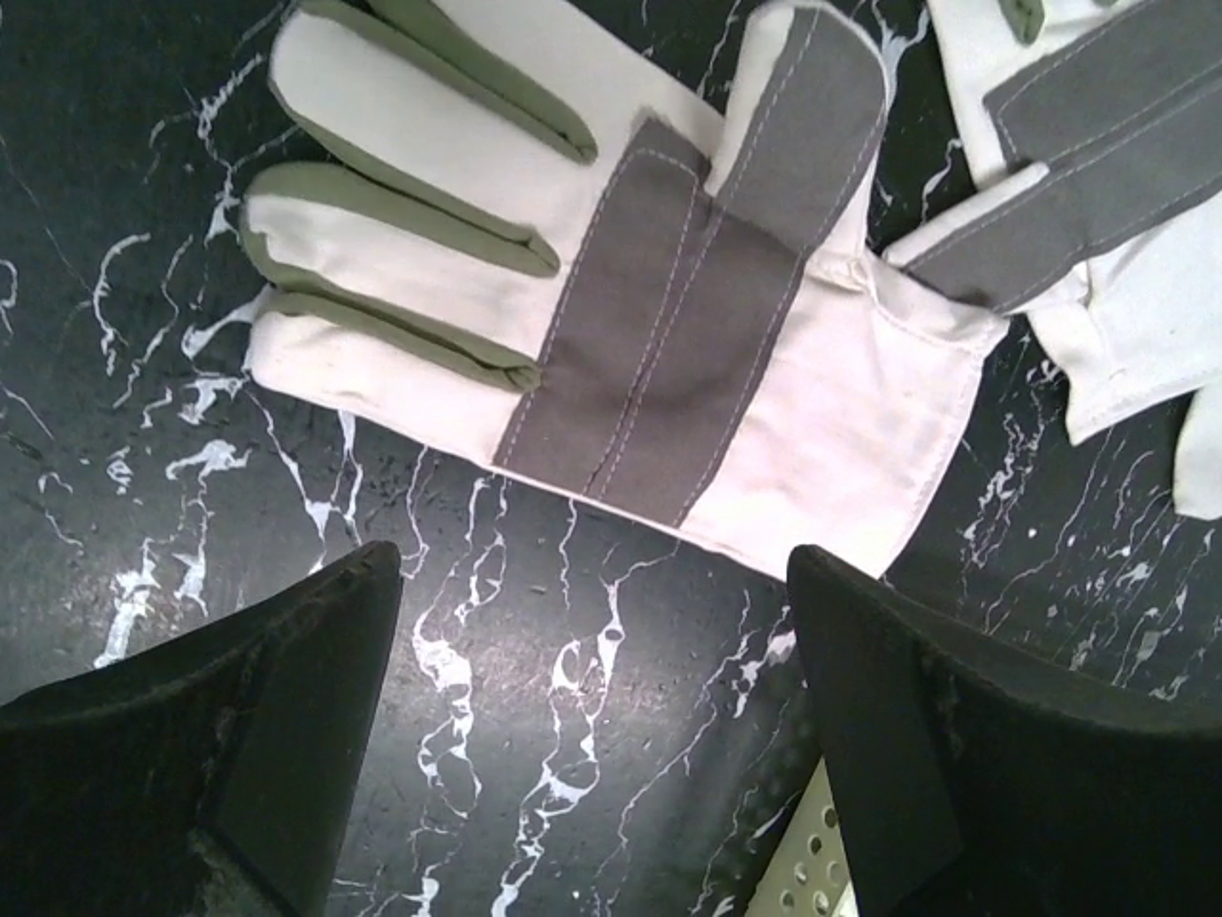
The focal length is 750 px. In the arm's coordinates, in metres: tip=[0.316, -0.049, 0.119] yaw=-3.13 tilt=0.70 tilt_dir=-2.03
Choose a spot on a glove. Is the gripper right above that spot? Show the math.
Glove: pixel (596, 287)
Going straight down, the gripper lands at: (484, 445)
Error right in the picture: about 0.041 m
Error up in the picture: about 0.049 m
Picture right, in the arm's axes = (cos(yaw), sin(yaw)) = (cos(-3.13), sin(-3.13)) = (-1.000, -0.012)
Picture up, in the arm's axes = (-sin(yaw), cos(yaw)) = (0.012, -1.000)
Move = error right * picture right + error up * picture up = 0.041 * (-1.000, -0.012) + 0.049 * (0.012, -1.000) = (-0.040, -0.049) m
Goal = tip + move = (0.316, -0.049) + (-0.040, -0.049) = (0.276, -0.098) m
Distance to move = sqrt((-0.040)^2 + (-0.049)^2) = 0.063 m
Lined up (within 0.02 m)? 0.063 >= 0.02, so no
